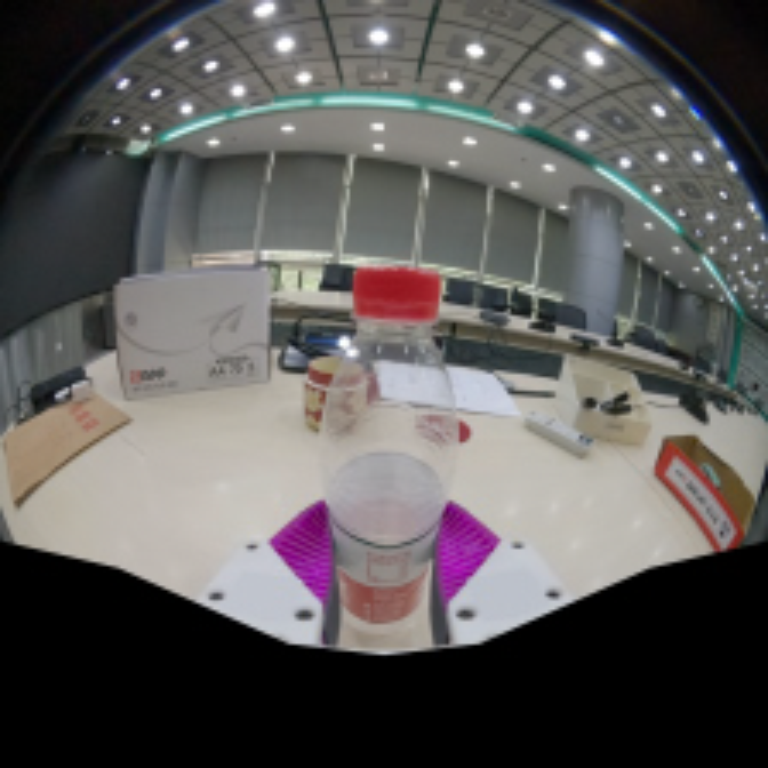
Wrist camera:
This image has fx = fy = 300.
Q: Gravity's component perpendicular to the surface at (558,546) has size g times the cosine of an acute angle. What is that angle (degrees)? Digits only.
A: 0
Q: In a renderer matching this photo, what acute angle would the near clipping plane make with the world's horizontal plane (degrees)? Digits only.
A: 69
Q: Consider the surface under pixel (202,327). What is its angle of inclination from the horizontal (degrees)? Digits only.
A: 90
